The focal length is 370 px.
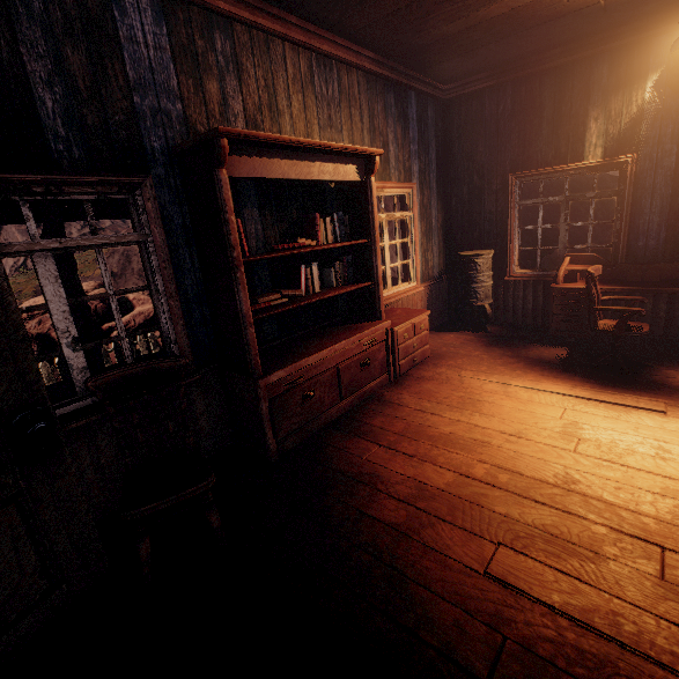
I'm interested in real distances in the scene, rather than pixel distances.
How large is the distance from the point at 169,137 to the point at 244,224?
0.91 meters

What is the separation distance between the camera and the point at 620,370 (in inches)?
169

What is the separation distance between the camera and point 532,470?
286cm

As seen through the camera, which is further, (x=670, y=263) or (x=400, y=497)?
(x=670, y=263)

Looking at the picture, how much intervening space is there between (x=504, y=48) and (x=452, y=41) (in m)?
0.86

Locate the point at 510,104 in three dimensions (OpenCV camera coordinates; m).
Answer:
(2.59, -3.54, 5.45)

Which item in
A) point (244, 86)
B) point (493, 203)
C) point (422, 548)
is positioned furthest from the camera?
point (493, 203)

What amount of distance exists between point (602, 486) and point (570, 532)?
57cm

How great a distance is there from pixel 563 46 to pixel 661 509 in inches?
222

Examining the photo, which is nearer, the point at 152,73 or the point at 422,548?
the point at 422,548

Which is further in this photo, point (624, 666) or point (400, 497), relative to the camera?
point (400, 497)

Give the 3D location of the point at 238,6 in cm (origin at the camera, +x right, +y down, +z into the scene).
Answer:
(-87, -288, 316)

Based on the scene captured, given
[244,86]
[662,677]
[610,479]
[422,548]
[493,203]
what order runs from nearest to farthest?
[662,677] → [422,548] → [610,479] → [244,86] → [493,203]

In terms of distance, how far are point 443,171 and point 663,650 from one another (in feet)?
21.1

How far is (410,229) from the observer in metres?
5.76

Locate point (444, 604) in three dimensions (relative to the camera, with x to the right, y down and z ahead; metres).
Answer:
(0.56, 1.39, 1.96)

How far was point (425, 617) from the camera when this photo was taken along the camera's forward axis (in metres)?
1.91

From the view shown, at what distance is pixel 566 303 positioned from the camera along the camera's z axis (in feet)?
16.8

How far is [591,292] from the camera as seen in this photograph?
4.27 m

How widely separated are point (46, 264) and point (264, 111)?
2.35m

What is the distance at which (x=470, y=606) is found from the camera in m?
1.94

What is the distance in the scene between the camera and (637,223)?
491 cm

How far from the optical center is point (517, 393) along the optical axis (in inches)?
159
